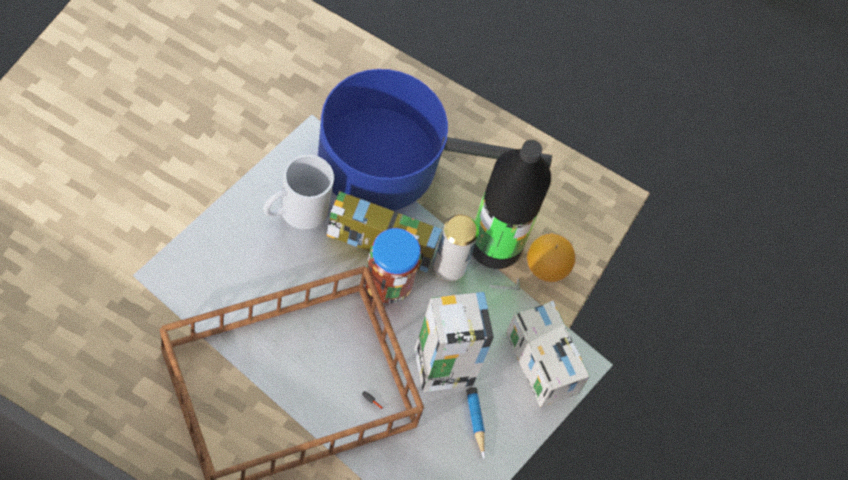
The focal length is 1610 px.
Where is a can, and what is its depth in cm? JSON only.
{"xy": [455, 247], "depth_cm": 242.4}
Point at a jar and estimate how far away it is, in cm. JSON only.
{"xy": [394, 264], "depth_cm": 240.0}
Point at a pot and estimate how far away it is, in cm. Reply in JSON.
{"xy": [388, 137], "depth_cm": 262.9}
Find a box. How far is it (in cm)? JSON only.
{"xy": [374, 220], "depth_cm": 246.9}
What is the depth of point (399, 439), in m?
2.41
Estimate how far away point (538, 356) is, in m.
2.42
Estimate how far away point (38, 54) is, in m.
2.62
